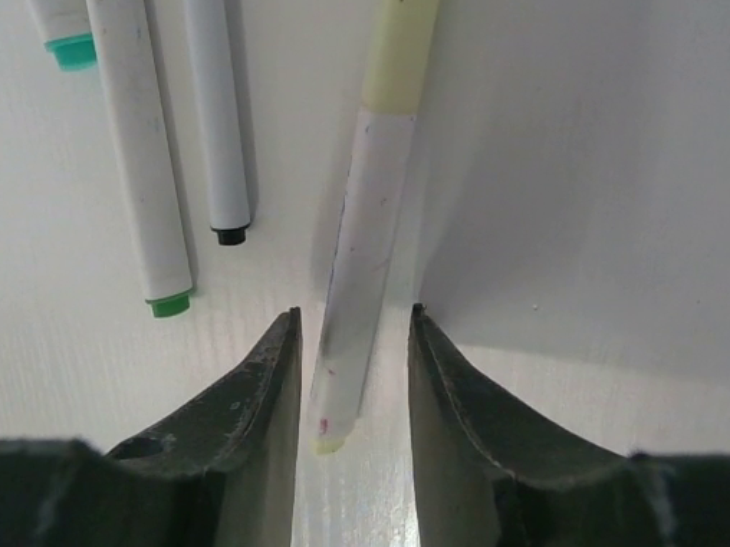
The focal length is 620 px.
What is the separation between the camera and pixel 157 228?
0.162m

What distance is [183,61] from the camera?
0.147 m

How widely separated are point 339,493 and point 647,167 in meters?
0.123

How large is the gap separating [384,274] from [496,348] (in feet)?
0.105

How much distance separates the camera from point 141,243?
0.532 feet

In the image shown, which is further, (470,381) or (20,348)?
(20,348)

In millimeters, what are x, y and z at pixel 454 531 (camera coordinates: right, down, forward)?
(11, 31, 76)

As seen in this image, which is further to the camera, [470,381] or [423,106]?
[423,106]

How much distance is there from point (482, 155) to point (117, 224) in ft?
0.343

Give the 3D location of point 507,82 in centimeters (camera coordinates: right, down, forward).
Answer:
(2.9, -3.9, 12.5)

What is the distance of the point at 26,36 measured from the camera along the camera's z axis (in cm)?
16.0

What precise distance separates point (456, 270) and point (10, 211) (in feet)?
0.448

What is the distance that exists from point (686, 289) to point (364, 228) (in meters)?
0.070

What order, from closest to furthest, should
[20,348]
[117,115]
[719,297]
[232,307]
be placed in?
[719,297] → [117,115] → [232,307] → [20,348]

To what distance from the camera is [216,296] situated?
17.1cm

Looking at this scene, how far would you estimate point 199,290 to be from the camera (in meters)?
0.173

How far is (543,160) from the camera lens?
0.128 m

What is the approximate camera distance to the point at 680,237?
4.92 inches

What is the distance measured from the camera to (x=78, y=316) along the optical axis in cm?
19.3

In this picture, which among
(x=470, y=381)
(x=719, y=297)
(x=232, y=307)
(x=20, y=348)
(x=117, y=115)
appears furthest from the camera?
(x=20, y=348)

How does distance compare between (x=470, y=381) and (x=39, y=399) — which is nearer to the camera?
(x=470, y=381)

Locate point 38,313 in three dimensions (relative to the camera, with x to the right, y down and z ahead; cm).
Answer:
(-10.6, 1.3, 19.9)

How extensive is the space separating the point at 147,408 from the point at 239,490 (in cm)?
14.9
